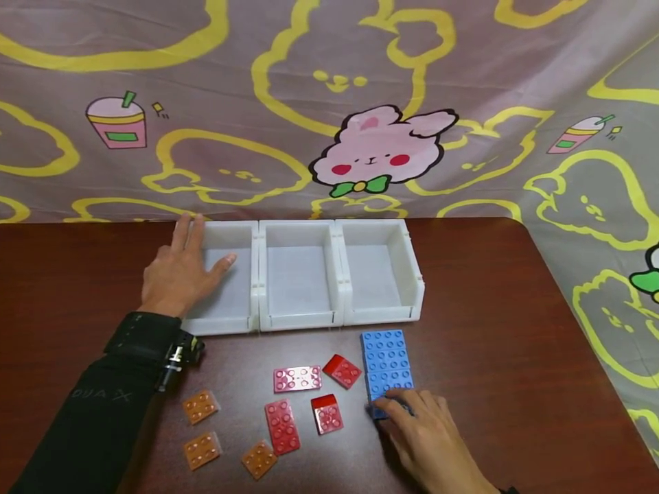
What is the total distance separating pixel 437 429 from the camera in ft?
1.151

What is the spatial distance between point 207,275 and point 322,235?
0.221 meters

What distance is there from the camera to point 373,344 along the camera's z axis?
48.8cm

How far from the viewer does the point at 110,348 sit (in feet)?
1.150

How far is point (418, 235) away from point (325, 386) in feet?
1.179

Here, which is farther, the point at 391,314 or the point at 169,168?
the point at 391,314

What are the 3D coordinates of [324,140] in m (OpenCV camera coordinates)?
(-0.006, -0.150, 0.419)

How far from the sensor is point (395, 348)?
486 millimetres

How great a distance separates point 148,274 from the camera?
0.428 m

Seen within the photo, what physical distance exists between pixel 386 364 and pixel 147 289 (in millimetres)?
340

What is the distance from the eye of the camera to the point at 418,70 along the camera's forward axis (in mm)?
343

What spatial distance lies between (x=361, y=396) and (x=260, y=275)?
0.236 meters

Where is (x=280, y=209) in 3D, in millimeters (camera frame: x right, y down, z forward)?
(-87, -74, 586)

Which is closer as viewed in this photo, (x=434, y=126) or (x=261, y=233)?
(x=434, y=126)

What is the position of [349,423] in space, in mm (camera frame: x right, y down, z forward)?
(27, 261, 438)

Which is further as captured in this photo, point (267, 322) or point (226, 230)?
point (226, 230)

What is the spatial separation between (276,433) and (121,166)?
0.428m

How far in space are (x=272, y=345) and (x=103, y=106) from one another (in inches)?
15.06

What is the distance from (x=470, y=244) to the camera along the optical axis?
0.655m

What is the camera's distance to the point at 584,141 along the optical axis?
0.501 m

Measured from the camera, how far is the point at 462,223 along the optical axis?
68.6 cm
